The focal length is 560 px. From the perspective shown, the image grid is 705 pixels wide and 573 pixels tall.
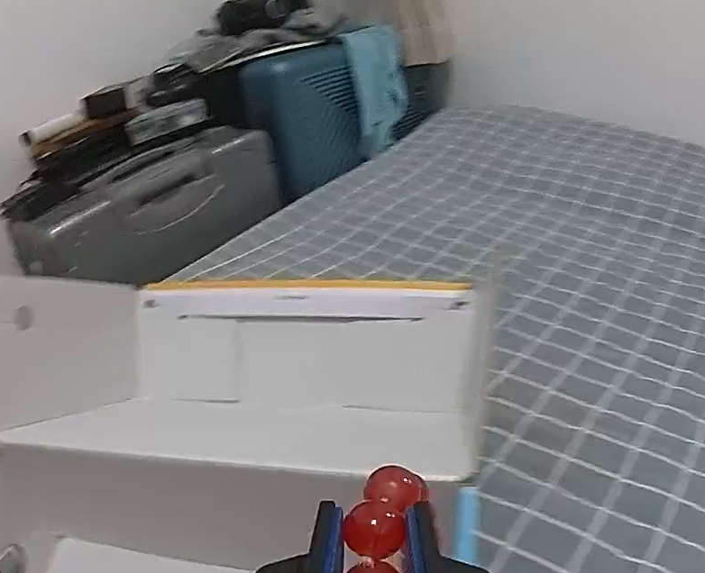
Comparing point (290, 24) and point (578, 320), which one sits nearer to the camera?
point (578, 320)

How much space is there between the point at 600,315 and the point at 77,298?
55.0 centimetres

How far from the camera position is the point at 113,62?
3.045ft

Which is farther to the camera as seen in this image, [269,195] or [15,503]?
[269,195]

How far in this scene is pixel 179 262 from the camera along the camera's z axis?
34.17 inches

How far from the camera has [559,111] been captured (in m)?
1.107

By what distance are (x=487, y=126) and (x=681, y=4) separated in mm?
486

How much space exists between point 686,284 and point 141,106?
0.922 meters

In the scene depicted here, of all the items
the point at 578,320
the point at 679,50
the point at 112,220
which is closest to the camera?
the point at 578,320

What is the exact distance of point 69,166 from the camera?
814 millimetres

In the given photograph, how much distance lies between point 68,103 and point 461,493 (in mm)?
962

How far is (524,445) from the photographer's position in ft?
1.436

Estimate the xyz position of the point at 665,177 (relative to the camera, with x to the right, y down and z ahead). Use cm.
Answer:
(53.4, -21.0, 84.6)

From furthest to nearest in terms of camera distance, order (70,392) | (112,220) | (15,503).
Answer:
(112,220)
(70,392)
(15,503)

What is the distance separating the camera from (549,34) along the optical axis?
3.420 ft

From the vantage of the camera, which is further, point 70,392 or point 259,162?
point 259,162

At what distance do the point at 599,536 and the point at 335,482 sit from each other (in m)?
0.213

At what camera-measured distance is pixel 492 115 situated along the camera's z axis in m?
1.132

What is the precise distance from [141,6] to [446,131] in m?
0.665

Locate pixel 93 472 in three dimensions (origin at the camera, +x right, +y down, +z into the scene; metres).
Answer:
(-0.171, 0.114, 0.319)

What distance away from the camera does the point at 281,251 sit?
32.31 inches

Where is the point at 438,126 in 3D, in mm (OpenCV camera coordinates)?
(177, -344, 1139)

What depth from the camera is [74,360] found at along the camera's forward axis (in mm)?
440
